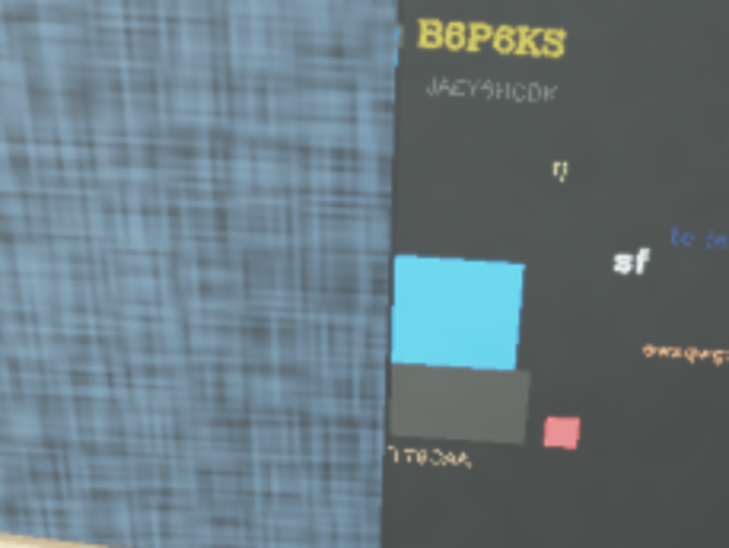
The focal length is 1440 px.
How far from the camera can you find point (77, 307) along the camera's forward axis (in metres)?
0.26

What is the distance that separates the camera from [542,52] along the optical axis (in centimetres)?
18.8

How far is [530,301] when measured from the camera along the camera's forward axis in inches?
8.16

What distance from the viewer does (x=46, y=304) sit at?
256 millimetres

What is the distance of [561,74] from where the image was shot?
19.0 cm
